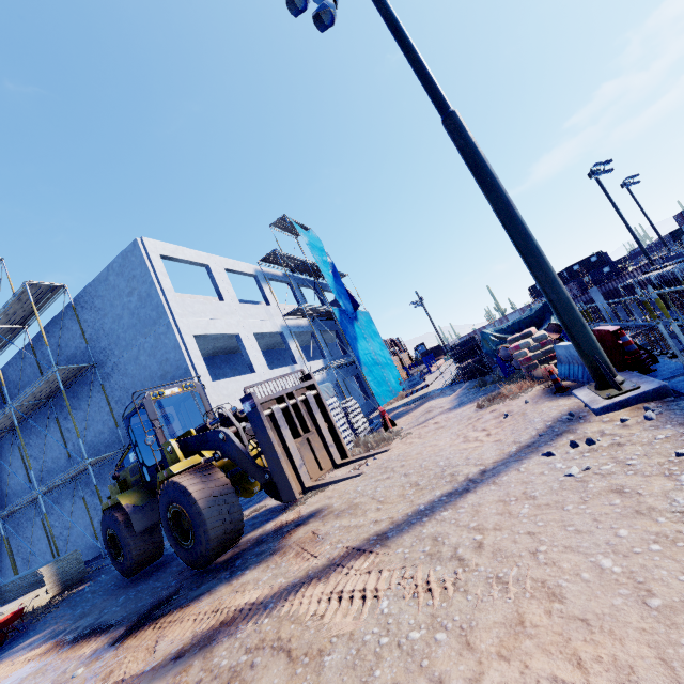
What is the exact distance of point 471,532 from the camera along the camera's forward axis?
375 cm

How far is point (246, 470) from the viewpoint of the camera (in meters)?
7.03

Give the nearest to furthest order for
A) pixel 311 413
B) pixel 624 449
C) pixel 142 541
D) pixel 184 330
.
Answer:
pixel 624 449, pixel 311 413, pixel 142 541, pixel 184 330

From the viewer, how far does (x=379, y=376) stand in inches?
1032

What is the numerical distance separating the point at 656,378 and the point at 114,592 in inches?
501

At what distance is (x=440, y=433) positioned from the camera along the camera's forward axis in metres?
9.18

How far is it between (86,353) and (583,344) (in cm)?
1943

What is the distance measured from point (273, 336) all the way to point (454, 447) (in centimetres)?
1715

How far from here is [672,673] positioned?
170cm

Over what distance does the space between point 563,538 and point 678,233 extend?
57480mm

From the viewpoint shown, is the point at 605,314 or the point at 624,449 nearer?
the point at 624,449

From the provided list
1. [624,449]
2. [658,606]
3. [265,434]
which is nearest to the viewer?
[658,606]

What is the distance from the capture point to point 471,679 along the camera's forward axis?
213 cm

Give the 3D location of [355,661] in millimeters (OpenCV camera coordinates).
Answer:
(107, 2547, 2730)

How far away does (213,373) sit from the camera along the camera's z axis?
20.0 m

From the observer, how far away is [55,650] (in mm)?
6383

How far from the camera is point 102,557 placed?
52.6 ft

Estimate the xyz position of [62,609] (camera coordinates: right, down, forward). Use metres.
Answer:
(-7.88, 7.55, 9.64)

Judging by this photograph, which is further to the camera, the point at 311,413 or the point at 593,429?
the point at 311,413

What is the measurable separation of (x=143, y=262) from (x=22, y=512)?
1683 cm

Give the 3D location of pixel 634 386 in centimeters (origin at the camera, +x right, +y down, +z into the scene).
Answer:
(439, 67, 513)

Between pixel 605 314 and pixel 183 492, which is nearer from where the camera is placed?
pixel 183 492

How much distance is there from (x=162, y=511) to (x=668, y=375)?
31.8 feet
